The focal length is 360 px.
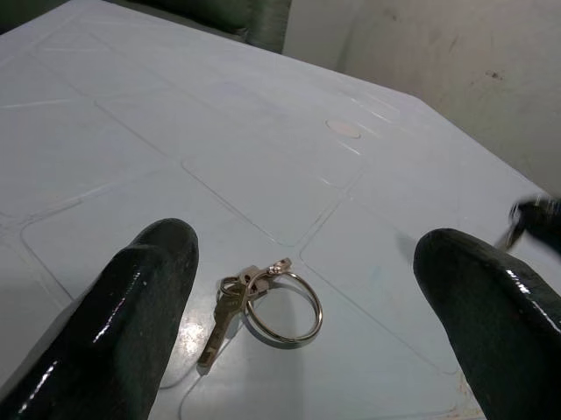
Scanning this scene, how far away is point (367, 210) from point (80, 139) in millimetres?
218

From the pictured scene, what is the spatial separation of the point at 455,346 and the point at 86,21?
604 mm

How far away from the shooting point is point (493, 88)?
967mm

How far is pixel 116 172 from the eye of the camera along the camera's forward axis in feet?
0.72

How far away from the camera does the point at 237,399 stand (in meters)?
0.13

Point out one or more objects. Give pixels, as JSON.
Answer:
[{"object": "steel ring", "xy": [262, 305]}]

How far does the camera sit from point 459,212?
354 mm

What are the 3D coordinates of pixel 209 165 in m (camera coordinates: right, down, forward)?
(-0.059, -0.032, 0.267)

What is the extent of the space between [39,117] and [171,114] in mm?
107

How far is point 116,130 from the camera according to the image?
264 mm

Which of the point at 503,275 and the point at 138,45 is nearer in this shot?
the point at 503,275

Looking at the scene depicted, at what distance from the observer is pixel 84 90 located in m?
0.31

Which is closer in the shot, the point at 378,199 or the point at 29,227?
the point at 29,227

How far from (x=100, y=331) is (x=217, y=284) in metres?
0.11

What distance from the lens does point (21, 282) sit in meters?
0.14

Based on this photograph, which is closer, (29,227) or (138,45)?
(29,227)

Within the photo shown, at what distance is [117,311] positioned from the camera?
6.0cm

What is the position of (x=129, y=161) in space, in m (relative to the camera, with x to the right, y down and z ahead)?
(-0.106, -0.031, 0.237)
